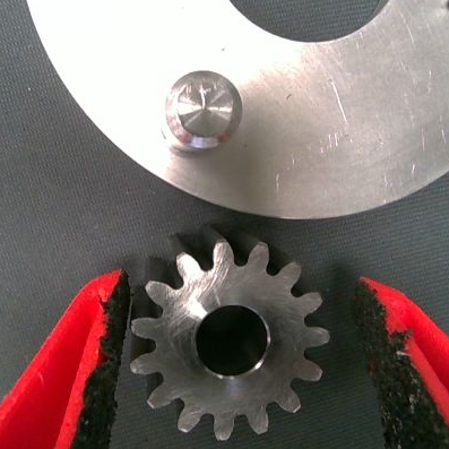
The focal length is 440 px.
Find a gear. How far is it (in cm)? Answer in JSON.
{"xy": [234, 311], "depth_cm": 9.1}
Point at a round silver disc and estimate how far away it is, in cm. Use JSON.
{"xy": [355, 119], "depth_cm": 10.5}
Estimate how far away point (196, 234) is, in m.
0.108
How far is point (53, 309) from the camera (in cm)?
10.5
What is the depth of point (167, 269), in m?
0.096
